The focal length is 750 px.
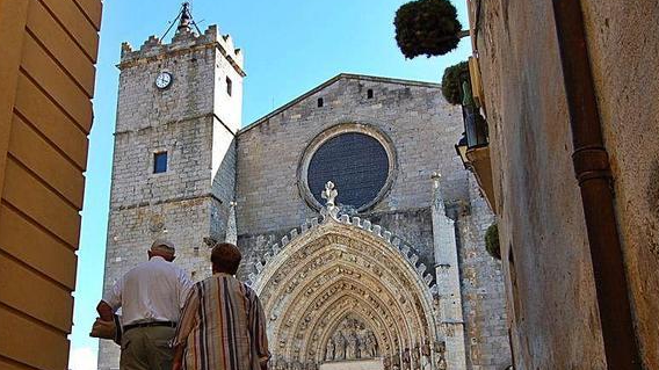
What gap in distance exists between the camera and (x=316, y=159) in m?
24.7

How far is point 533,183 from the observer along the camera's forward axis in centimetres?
530

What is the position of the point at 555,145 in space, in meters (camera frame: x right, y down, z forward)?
(1.18, -0.20, 4.07)

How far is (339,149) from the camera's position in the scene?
24567mm

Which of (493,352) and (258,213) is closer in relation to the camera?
(493,352)

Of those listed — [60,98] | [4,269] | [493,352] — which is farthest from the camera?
[493,352]

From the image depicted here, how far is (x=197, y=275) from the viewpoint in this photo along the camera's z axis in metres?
22.3

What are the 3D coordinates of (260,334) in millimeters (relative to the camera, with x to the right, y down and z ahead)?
(-411, 892, 4394)

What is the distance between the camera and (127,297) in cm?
466

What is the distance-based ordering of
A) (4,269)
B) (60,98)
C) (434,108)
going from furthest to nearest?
(434,108) → (60,98) → (4,269)

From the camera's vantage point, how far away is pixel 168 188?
79.8 ft

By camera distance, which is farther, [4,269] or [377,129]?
[377,129]

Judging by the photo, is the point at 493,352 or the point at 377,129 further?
the point at 377,129

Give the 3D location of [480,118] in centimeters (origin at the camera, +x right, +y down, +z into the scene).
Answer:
(224, -98, 1143)

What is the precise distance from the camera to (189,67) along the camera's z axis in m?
26.0

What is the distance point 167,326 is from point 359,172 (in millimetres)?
19666

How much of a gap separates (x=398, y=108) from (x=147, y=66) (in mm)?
9329

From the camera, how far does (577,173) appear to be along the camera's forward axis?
3.18 meters

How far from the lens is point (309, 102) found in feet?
83.5

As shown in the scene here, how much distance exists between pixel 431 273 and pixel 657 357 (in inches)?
736

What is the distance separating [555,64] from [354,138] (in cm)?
2076

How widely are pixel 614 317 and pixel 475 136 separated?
860 cm

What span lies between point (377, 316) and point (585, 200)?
19.2 m
